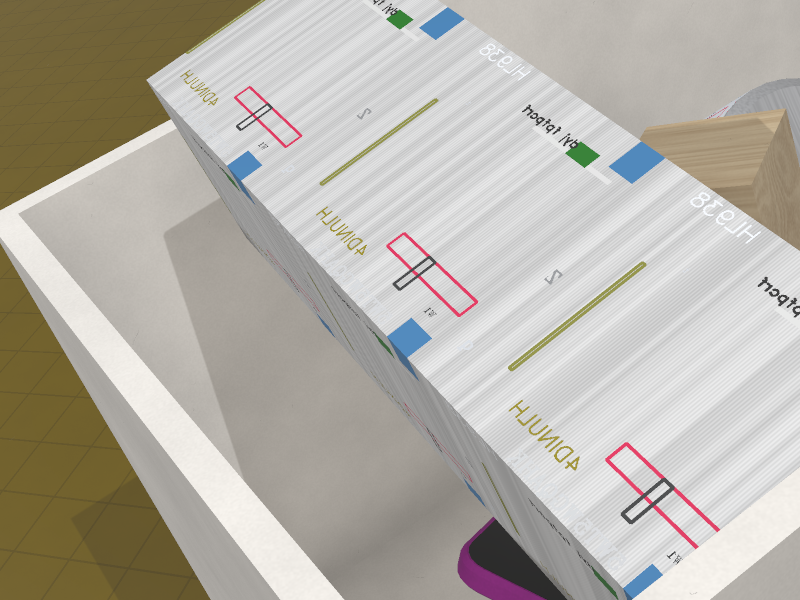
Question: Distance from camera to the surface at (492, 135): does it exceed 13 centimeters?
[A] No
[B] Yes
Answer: [B]

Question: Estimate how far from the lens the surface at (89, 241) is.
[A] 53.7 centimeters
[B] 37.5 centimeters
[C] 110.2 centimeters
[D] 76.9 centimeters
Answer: [B]

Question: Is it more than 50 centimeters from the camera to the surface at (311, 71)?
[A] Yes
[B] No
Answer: [B]

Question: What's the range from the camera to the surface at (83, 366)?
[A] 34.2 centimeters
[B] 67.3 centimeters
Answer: [A]

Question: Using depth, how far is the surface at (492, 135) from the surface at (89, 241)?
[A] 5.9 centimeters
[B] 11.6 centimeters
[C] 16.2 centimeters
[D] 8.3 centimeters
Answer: [C]

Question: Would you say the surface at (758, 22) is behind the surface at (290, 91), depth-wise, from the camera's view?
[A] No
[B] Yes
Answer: [B]

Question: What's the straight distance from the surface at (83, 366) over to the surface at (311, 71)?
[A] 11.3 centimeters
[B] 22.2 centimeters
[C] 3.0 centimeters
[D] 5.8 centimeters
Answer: [A]

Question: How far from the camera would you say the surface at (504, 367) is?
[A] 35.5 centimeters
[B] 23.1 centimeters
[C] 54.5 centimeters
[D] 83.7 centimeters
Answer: [B]

